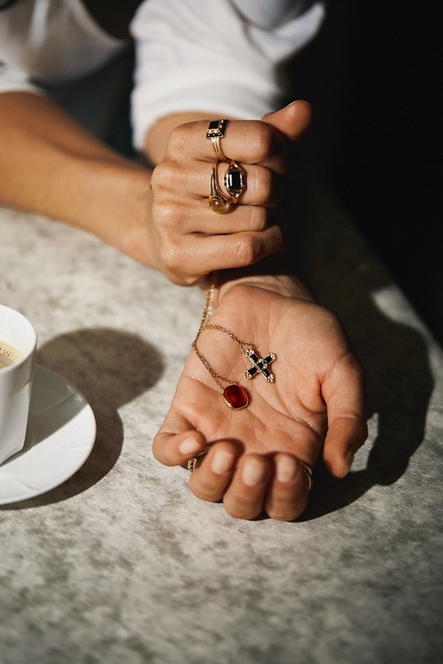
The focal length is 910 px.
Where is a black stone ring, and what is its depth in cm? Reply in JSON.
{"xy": [234, 181], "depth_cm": 45.0}
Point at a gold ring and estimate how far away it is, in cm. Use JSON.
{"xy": [217, 195], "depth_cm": 45.4}
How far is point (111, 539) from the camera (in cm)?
40.3
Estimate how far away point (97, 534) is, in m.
0.404
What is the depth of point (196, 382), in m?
0.440
